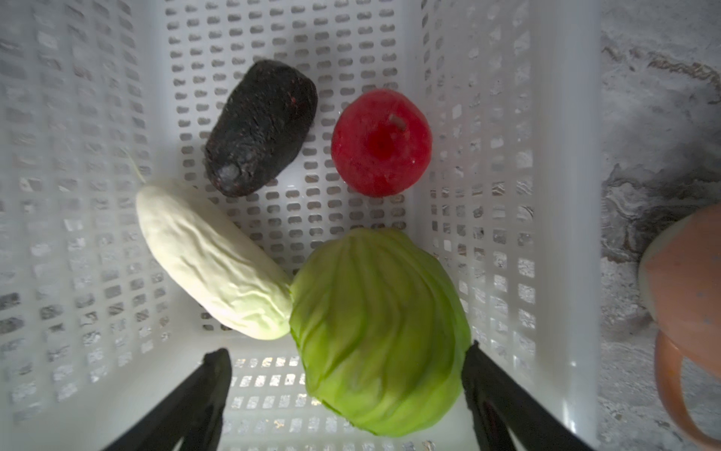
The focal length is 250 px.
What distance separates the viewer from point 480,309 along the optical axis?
134mm

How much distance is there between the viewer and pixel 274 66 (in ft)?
0.48

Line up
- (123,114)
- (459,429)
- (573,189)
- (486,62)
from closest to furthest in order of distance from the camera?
(573,189) → (486,62) → (459,429) → (123,114)

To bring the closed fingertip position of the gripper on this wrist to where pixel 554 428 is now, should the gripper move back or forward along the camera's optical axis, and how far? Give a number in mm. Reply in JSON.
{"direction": "back", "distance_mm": 34}

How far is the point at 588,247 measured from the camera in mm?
88

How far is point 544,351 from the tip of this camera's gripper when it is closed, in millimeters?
78

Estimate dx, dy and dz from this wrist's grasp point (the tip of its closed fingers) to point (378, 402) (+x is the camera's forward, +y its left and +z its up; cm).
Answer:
(0.1, -1.3, -1.4)

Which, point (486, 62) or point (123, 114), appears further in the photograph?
point (123, 114)

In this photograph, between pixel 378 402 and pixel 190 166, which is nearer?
pixel 378 402

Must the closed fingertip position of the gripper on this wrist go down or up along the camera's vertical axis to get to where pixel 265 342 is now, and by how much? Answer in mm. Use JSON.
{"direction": "down", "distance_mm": 42}

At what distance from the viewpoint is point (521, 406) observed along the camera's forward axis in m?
0.07

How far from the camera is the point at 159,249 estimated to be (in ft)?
0.49

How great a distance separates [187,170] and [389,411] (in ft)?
0.66

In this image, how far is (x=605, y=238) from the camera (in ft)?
0.62

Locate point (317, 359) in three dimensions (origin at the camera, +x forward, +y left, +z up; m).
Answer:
(0.103, 0.013, -0.054)

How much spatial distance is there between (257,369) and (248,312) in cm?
5.7

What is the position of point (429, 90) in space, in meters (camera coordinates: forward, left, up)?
(0.166, -0.054, 0.079)

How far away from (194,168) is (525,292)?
0.23 meters

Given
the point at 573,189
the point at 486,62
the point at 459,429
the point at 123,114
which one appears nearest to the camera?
the point at 573,189

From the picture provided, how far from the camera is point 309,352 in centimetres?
10.5

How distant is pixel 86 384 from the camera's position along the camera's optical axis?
0.473 ft

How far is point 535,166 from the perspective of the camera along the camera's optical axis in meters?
0.10

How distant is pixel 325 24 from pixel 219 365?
206 mm

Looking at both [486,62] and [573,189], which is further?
[486,62]

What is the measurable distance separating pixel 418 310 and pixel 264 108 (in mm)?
127

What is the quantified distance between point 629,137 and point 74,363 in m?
0.38

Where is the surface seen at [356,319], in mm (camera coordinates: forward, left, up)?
(101, -4, -38)
